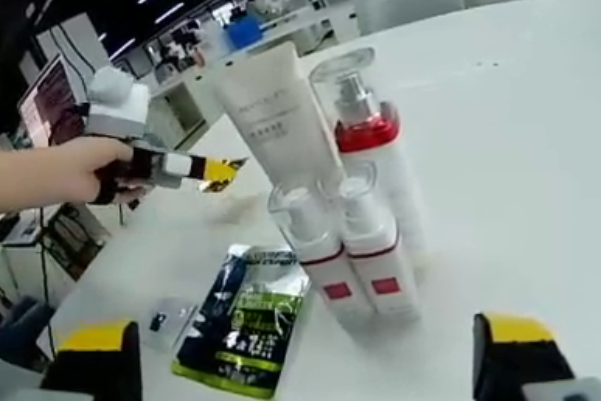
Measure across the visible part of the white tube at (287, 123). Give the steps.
Real span ≈ 5.1 cm
Opposite edges: (246, 142), (320, 110)
Span in pixels = √((320 − 246)² + (142 − 110)²) = 81 px
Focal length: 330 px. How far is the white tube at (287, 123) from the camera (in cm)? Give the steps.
Depth = focal length × real span ÷ span in pixels = 330 × 5.1 ÷ 81 = 20.8 cm
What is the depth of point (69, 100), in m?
0.531
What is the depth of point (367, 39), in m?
0.980
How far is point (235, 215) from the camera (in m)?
0.425
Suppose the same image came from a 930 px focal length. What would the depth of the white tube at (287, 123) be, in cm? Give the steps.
Depth = focal length × real span ÷ span in pixels = 930 × 5.1 ÷ 81 = 58.6 cm
